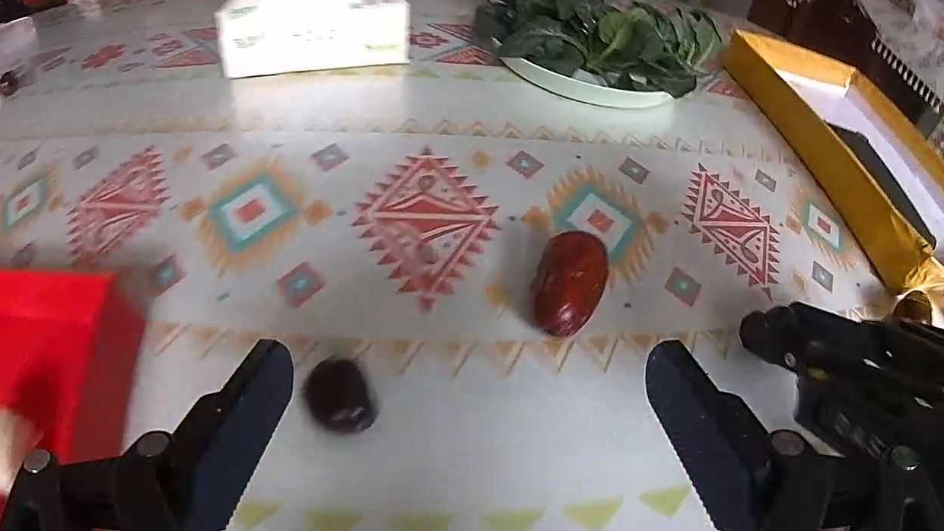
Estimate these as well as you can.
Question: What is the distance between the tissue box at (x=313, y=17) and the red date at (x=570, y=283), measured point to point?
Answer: around 9.6 in

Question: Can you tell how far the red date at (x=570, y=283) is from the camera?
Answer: around 7.1 in

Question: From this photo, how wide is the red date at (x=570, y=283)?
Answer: around 1.1 in

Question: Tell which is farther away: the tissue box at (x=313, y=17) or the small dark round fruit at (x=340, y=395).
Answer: the tissue box

